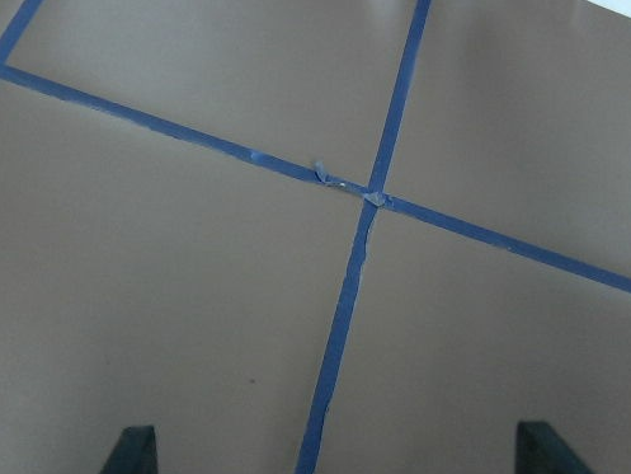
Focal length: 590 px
Say the depth of the spot at pixel (513, 286).
[A] 37.3 cm [B] 69.9 cm [C] 130.9 cm [D] 245.4 cm
[A] 37.3 cm
Say the depth of the spot at pixel (320, 249).
[A] 35.2 cm [B] 167.0 cm [C] 76.7 cm
[A] 35.2 cm
Say the depth of the spot at pixel (174, 394).
[A] 16.6 cm [B] 4.9 cm [C] 9.0 cm [D] 30.4 cm
[D] 30.4 cm
Say the depth of the spot at pixel (610, 372).
[A] 64.5 cm [B] 36.6 cm
[B] 36.6 cm
Say the depth of the spot at pixel (629, 249).
[A] 60.1 cm [B] 40.3 cm [C] 26.9 cm [D] 18.0 cm
[B] 40.3 cm
Say the depth of the spot at pixel (9, 469).
[A] 27.5 cm [B] 7.5 cm [C] 14.3 cm [D] 52.6 cm
[A] 27.5 cm
What's the straight distance from the spot at pixel (320, 249) over to the spot at pixel (616, 266)?
[A] 19.9 cm [B] 4.1 cm [C] 9.1 cm [D] 1.9 cm
[A] 19.9 cm
